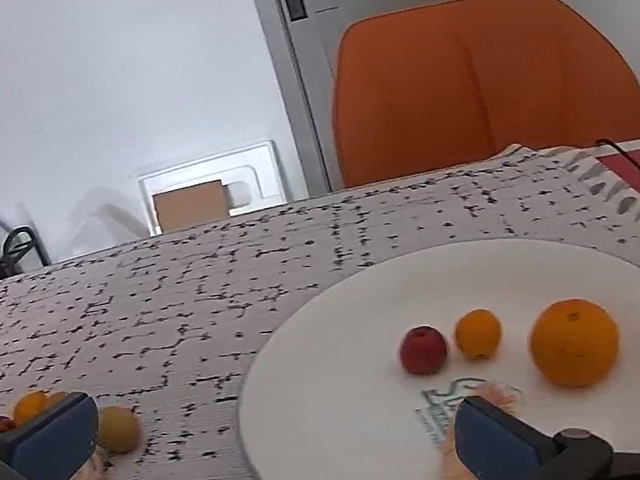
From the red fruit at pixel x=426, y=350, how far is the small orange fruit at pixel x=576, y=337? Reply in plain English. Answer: approx 0.075 m
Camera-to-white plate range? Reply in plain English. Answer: About 0.247 m from the camera.
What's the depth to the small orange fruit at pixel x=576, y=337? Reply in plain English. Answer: Somewhere near 0.219 m.
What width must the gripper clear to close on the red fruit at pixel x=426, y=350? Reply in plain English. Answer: About 0.024 m, judging by the image.
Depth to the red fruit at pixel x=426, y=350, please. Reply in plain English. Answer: I'd say 0.264 m.
